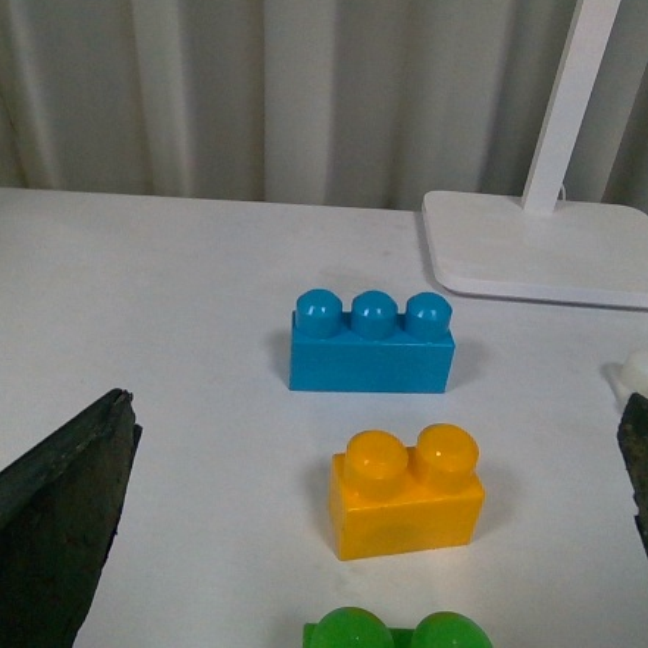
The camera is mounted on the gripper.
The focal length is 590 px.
the yellow block left or right of hand = right
the blue brick seen at (x=371, y=347) separation from fingertips = 24 cm
range to the yellow block = 25 cm
